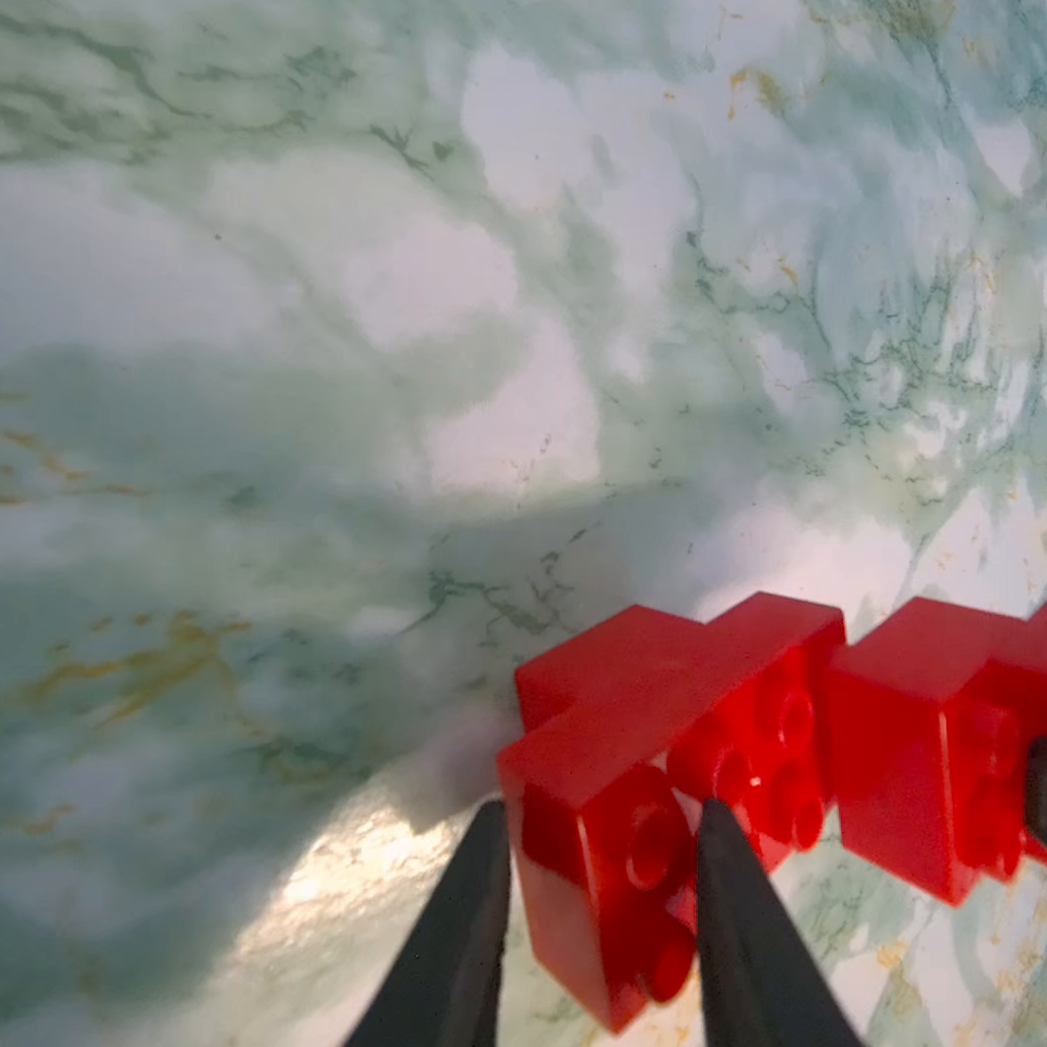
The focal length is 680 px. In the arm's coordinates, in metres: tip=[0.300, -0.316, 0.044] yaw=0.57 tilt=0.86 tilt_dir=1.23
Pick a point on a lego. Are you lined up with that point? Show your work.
Lego: at (668, 707)
Going straight down, the gripper lands at: (588, 839)
Error right in the image ≈ 0.013 m
Error up in the image ≈ 0.015 m
Image right, in the arm's axes = (cos(yaw), sin(yaw)) = (cos(0.57), sin(0.57)) = (0.842, 0.540)
Image up, in the arm's axes = (-sin(yaw), cos(yaw)) = (-0.540, 0.842)
Move = error right × image right + error up × image up = 0.013 × (0.842, 0.540) + 0.015 × (-0.540, 0.842) = (0.003, 0.020) m
New position = tip + move = (0.300, -0.316) + (0.003, 0.020) = (0.303, -0.296) m
Distance to move = √(0.003² + 0.020²) = 0.02022 m
Lined up (within 0.02 m)? 0.02022 ≥ 0.02, so no
